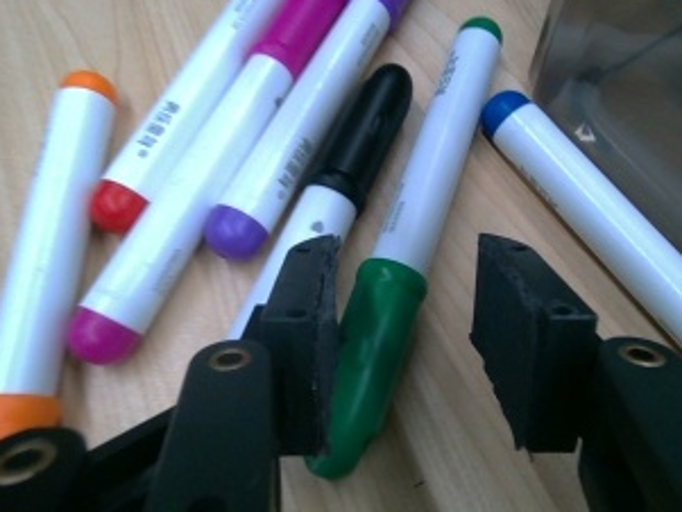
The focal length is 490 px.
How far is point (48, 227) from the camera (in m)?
0.116
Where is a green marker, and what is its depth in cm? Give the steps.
Location: (388, 293)
Edge pixels: (378, 239), (432, 256)
Apparent size = sqrt((432 - 378)^2 + (256 - 239)^2) = 57 px
Real size ≈ 1.4 cm
Depth = focal length * real size / apparent size = 490 * 1.4 / 57 = 12.0 cm
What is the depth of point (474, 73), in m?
0.140
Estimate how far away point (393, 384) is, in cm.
10.6
